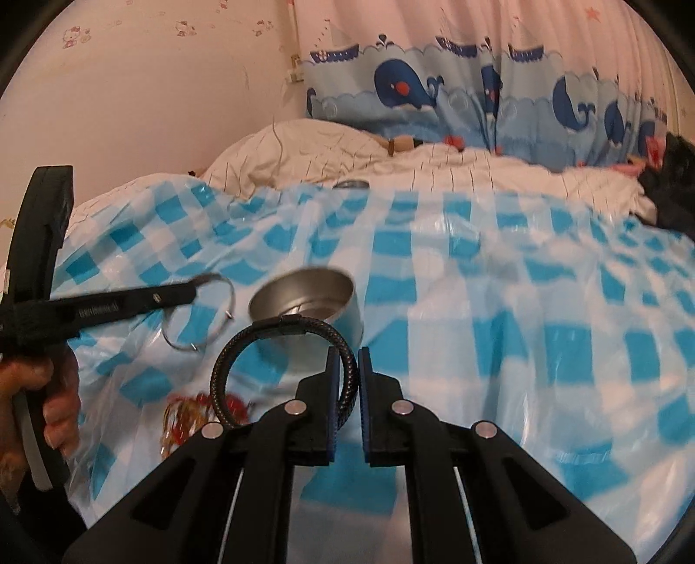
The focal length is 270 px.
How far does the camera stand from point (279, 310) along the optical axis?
26.2cm

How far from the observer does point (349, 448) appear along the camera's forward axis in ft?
0.522

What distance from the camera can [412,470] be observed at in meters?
0.056

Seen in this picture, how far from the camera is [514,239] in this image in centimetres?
35.5

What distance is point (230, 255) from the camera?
361mm

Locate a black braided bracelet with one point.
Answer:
(243, 351)

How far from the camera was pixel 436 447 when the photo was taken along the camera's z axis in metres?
0.061

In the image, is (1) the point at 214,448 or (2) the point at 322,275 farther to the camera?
(2) the point at 322,275

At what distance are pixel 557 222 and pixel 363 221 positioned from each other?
369 mm

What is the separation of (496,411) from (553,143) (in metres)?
0.965

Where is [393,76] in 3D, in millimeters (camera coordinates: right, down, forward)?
(168, -811, 759)

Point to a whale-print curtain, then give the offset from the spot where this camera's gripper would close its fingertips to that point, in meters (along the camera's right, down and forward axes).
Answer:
(478, 100), offset (0.479, -0.750, 0.591)

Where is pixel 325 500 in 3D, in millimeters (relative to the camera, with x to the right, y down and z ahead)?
(-14, 125, 123)

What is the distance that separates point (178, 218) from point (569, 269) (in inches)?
25.15

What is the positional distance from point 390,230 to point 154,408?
385 mm

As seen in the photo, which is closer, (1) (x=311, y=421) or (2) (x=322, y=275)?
(1) (x=311, y=421)

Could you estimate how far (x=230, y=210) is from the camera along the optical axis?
1.902ft

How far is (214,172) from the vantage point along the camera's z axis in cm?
69.2

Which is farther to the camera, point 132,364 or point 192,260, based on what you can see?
point 192,260

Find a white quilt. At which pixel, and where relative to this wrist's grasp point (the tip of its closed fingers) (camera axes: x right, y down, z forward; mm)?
[391,169], offset (130, -413, 630)
